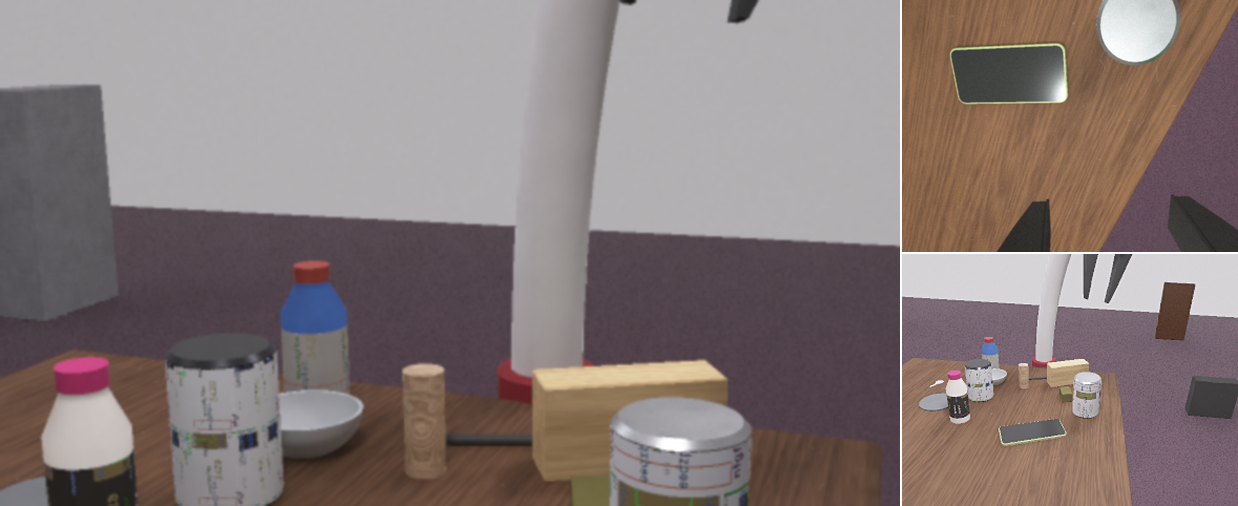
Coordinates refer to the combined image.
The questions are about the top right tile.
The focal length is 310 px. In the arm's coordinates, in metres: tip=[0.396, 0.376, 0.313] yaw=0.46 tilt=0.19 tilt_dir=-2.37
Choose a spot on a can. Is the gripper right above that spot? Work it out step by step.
Can: pixel (1137, 29)
Where the gripper would land: (1118, 67)
Gap right in the picture ≈ 0.017 m
Gap up in the picture ≈ 0.052 m
Picture right, in the arm's axes = (cos(yaw), sin(yaw)) = (cos(0.46), sin(0.46)) = (0.896, 0.444)
Picture up, in the arm's axes = (-sin(yaw), cos(yaw)) = (-0.444, 0.896)
Move = gap right · picture right + gap up · picture up = 0.017 · (0.896, 0.444) + 0.052 · (-0.444, 0.896) = (-0.008, 0.054) m
Goal = tip + move = (0.396, 0.376) + (-0.008, 0.054) = (0.388, 0.430) m
Length of the move = √((-0.008)² + 0.054²) = 0.055 m
Lined up (within 0.02 m)? 0.055 ≥ 0.02, so no
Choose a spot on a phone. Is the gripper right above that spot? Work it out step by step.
Phone: pixel (1011, 73)
Where the gripper would land: (1118, 67)
Gap right in the picture ≈ -0.142 m
Gap up in the picture ≈ -0.007 m
Picture right, in the arm's axes = (cos(yaw), sin(yaw)) = (cos(0.46), sin(0.46)) = (0.896, 0.444)
Picture up, in the arm's axes = (-sin(yaw), cos(yaw)) = (-0.444, 0.896)
Move = gap right · picture right + gap up · picture up = -0.142 · (0.896, 0.444) + (-0.007) · (-0.444, 0.896) = (-0.124, -0.069) m
Goal = tip + move = (0.396, 0.376) + (-0.124, -0.069) = (0.272, 0.307) m
Length of the move = √((-0.124)² + (-0.069)²) = 0.142 m
Lined up (within 0.02 m)? 0.142 ≥ 0.02, so no
